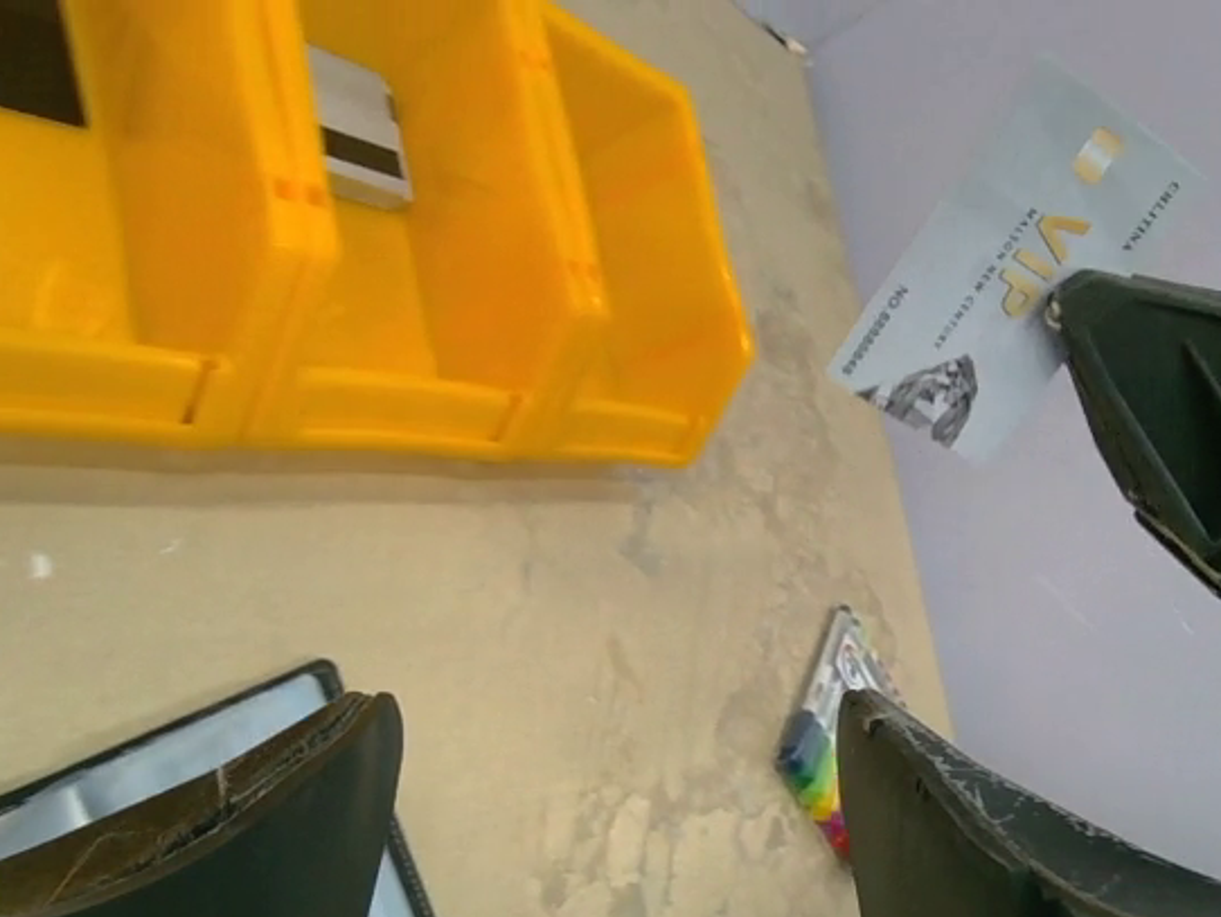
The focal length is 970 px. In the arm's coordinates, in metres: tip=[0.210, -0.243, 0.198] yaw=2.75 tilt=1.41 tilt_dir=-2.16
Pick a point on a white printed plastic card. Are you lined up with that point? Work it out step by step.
White printed plastic card: at (1071, 197)
Spot straight below the gripper: (79, 848)
Error right in the picture ≈ 0.075 m
Error up in the picture ≈ 0.130 m
Picture right, in the arm's axes = (cos(yaw), sin(yaw)) = (cos(2.75), sin(2.75)) = (-0.924, 0.382)
Picture up, in the arm's axes = (-sin(yaw), cos(yaw)) = (-0.382, -0.924)
Move = error right * picture right + error up * picture up = 0.075 * (-0.924, 0.382) + 0.130 * (-0.382, -0.924) = (-0.119, -0.091) m
Target = tip + move = (0.210, -0.243) + (-0.119, -0.091) = (0.091, -0.334) m
Length of the move = sqrt((-0.119)^2 + (-0.091)^2) = 0.150 m
Lined up (within 0.02 m)? 0.150 >= 0.02, so no
